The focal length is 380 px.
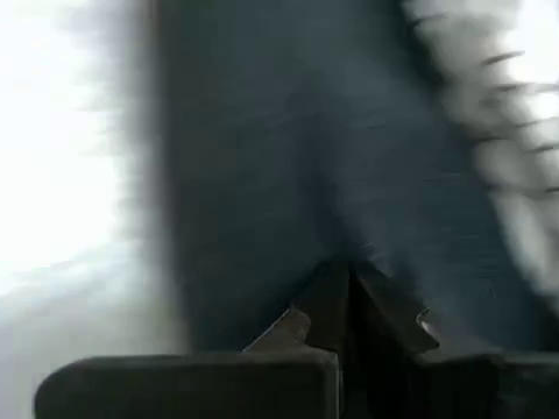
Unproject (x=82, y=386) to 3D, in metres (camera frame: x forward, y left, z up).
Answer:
(0.038, 0.019, -0.017)

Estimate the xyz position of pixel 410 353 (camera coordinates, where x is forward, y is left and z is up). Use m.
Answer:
(0.057, -0.021, -0.023)

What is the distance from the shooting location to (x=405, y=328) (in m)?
0.064

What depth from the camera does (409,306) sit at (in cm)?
7.2

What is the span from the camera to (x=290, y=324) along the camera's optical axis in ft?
0.223

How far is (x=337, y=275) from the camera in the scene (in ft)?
0.303

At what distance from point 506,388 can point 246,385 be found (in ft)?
0.081

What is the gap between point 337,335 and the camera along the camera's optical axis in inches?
2.52

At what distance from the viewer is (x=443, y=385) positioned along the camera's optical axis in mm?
45

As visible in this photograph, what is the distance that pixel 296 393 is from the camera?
0.036 m

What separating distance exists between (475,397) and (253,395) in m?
0.023

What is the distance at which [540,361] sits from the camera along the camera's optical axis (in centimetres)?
3.3

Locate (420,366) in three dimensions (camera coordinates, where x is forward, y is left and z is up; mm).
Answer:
(52, -20, -23)

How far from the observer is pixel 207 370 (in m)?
0.036
